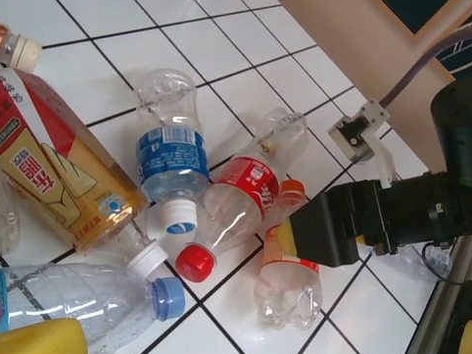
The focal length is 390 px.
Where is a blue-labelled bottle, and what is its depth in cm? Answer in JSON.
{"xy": [172, 163], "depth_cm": 33.3}
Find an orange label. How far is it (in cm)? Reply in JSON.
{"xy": [272, 251], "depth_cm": 35.4}
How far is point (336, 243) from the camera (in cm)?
29.9
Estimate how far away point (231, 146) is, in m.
0.46
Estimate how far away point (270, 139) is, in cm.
48.3
